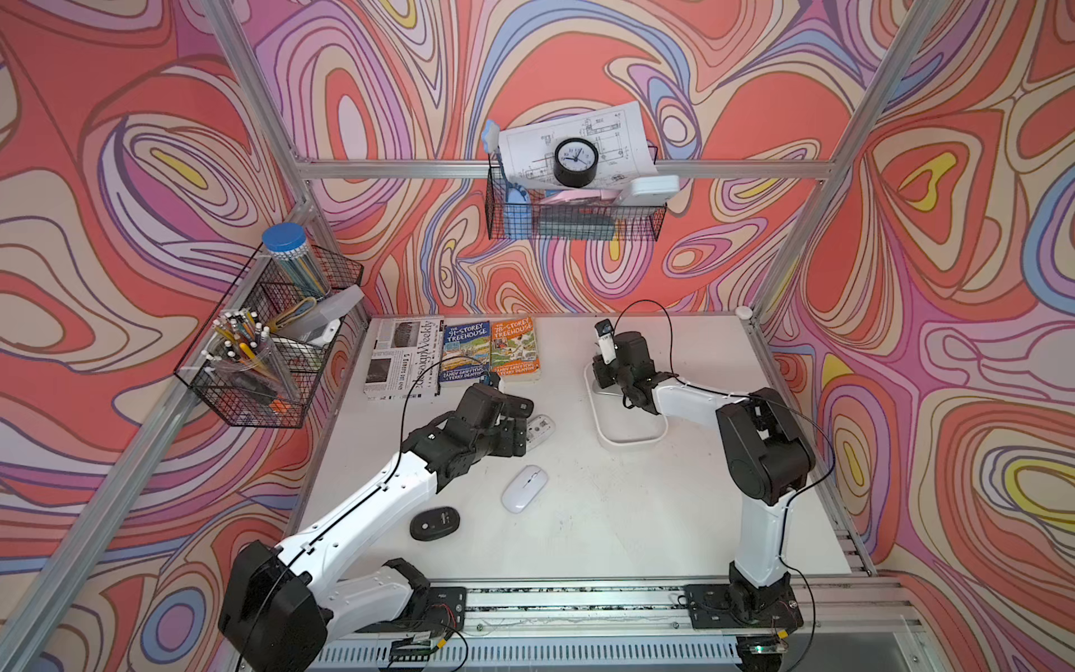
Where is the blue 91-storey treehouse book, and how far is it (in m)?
(473, 340), 1.136 m
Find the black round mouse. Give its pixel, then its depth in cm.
(434, 523), 82.2 cm
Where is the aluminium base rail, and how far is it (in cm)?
(510, 624), 73.7 cm
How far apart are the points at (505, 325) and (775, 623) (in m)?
0.879
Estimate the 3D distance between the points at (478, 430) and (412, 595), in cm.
27.8
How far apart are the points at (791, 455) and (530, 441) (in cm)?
54.1
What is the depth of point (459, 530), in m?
0.842
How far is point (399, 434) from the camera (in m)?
0.561
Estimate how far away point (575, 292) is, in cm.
120.5
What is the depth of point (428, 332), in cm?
112.9
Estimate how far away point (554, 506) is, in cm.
87.6
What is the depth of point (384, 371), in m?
1.049
